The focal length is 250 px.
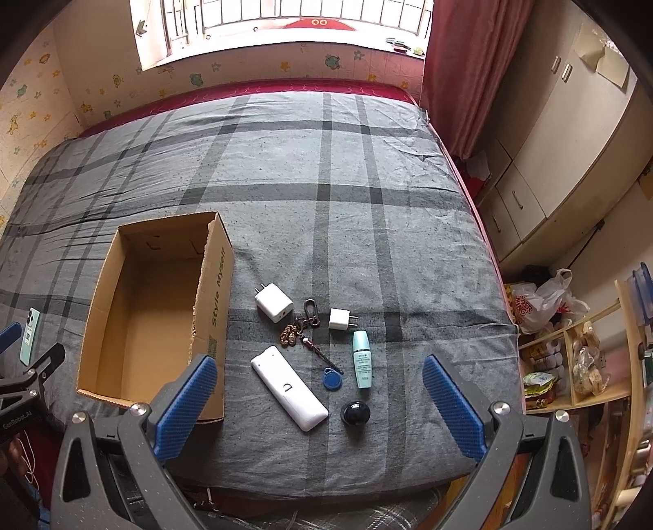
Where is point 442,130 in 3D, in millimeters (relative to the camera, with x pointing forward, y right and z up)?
(981, 601, 762)

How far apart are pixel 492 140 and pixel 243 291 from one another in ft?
4.691

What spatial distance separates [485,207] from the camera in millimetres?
1125

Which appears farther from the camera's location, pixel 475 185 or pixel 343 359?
pixel 475 185

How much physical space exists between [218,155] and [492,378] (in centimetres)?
80.6

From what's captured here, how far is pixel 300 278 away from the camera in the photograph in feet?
1.402

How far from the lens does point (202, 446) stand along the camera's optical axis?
289 millimetres

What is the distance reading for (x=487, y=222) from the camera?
1.125 metres

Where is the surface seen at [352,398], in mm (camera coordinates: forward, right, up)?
(342, 45, -170)

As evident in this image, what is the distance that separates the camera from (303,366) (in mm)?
363

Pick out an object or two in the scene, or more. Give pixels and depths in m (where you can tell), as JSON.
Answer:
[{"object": "large white charger", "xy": [273, 303], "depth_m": 0.386}, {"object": "small white plug", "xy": [340, 319], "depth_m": 0.377}, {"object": "red curtain", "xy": [456, 69]}, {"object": "teal tube", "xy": [361, 358], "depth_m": 0.350}, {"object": "blue fob", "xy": [331, 378], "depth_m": 0.351}, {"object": "empty open cardboard box", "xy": [212, 294], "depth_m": 0.322}]

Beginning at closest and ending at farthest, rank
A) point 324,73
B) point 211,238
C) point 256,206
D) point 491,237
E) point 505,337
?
point 211,238 < point 505,337 < point 256,206 < point 324,73 < point 491,237

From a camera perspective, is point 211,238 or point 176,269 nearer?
point 211,238

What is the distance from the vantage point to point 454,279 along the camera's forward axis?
1.416 ft

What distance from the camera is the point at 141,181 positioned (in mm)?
544

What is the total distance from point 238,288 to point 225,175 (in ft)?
1.028

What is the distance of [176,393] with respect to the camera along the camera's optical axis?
83 mm

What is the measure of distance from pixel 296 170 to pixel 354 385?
0.480 m
